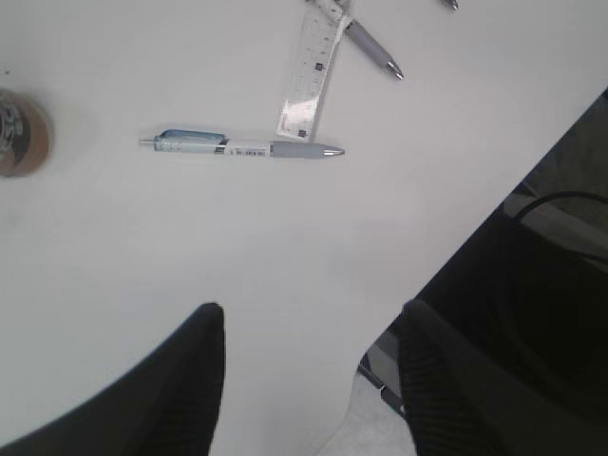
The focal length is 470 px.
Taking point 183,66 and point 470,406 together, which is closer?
point 470,406

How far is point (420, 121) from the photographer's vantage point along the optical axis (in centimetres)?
35.7

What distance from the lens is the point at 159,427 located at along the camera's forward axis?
72 millimetres

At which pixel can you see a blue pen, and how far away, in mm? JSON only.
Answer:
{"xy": [238, 146], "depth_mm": 338}

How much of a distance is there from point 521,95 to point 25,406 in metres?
0.440

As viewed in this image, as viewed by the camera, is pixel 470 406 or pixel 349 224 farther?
pixel 349 224

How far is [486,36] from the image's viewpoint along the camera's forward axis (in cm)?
35.7

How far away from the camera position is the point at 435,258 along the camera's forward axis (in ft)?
1.199

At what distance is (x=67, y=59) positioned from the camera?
0.335m

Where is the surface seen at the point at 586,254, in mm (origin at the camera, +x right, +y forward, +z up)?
(400, 669, -58)

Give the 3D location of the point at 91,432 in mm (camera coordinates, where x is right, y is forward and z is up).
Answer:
(-30, 66, -31)

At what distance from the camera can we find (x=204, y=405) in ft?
0.329

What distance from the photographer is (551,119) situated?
1.200ft

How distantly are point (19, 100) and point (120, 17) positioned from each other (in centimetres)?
9.0

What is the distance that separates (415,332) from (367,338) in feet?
0.890

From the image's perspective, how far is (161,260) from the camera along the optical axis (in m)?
0.348

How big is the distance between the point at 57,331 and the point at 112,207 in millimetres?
99

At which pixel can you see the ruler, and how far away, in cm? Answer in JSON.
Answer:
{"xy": [311, 80], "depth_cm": 34.5}
